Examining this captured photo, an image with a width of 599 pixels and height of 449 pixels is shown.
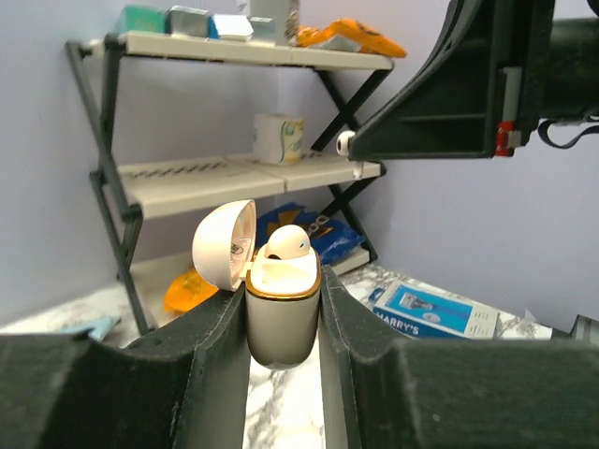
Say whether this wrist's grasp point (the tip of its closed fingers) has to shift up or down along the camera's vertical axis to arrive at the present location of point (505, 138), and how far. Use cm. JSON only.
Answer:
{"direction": "up", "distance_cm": 7.0}

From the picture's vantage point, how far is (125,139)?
672 mm

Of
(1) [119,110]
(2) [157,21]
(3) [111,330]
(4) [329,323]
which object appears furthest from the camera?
(1) [119,110]

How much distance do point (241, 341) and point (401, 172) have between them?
736 mm

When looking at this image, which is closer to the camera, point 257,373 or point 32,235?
point 257,373

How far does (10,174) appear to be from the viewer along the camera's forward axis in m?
0.56

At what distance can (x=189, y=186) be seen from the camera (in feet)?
1.87

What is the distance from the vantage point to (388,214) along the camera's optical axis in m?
0.84

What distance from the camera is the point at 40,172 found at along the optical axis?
0.59 meters

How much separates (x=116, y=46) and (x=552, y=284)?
79.2 centimetres

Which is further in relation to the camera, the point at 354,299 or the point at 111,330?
the point at 111,330

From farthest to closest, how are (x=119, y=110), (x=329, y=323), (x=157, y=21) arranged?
(x=119, y=110)
(x=157, y=21)
(x=329, y=323)

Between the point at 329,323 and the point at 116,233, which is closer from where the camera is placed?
the point at 329,323

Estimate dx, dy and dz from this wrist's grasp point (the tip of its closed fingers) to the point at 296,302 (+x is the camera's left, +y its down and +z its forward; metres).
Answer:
(-0.005, 0.002, -0.048)

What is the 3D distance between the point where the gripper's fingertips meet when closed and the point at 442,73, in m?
0.15

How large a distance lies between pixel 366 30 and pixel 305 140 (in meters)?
0.34

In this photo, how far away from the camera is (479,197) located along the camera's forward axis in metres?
0.71

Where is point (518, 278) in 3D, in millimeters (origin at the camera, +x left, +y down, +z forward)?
(-423, 96, 708)

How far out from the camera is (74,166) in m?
0.62

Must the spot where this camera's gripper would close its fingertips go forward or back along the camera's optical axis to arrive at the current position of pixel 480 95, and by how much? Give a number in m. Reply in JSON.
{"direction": "forward", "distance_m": 0.061}

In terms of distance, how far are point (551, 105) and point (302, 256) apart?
0.18m

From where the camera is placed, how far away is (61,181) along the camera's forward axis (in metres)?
0.61

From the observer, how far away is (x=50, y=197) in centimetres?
60.8

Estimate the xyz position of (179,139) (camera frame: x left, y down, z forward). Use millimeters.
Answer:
(252, -183, 750)

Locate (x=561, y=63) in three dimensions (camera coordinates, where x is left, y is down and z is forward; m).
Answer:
(-0.139, -0.089, 0.194)

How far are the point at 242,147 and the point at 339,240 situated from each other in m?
0.33

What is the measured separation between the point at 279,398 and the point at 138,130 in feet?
1.75
